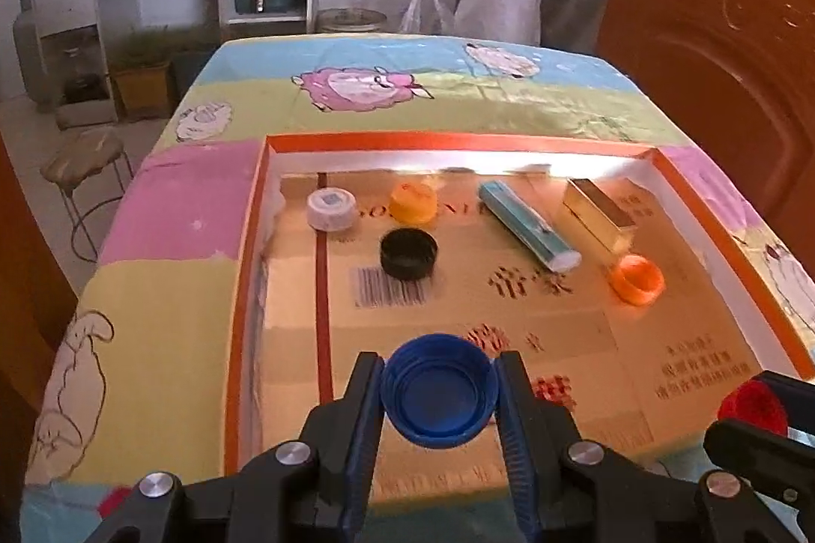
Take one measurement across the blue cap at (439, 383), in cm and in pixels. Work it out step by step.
Physical size ≈ 3.0 cm
Opposite edges: (439, 334), (439, 449)
Size in the image = 449 - 334 = 115 px
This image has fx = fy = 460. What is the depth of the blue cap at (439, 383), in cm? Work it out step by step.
Depth = focal length · physical size / size in the image = 460 · 3.0 / 115 = 12.0 cm
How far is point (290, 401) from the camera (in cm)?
18.2
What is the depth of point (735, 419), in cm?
12.0
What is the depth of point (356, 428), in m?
0.089
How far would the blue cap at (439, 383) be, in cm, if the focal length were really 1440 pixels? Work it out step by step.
Depth = focal length · physical size / size in the image = 1440 · 3.0 / 115 = 37.6 cm
